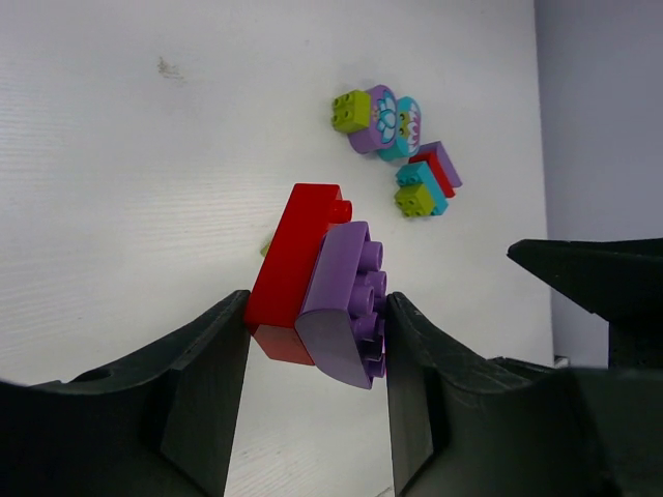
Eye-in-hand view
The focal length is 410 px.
If the lime green brick near (350,118) and the red lego near (316,207) were lined up directly in front of the lens without changing how far each is from it, which would be at least partly hidden, the lime green brick near (350,118) or the red lego near (316,207)?
[A] the red lego
[B] the lime green brick
-> [B]
A caption banner slides in from one edge of the photo. From which edge, top or bottom, must it come to cover the lime green brick near (350,118) before the purple brick near (339,325)?
[A] top
[B] bottom
-> [A]
If a cord tied at the lens exactly reached the lime green brick near (350,118), would it be too short for the red lego near (316,207)?
[A] no
[B] yes
-> [A]
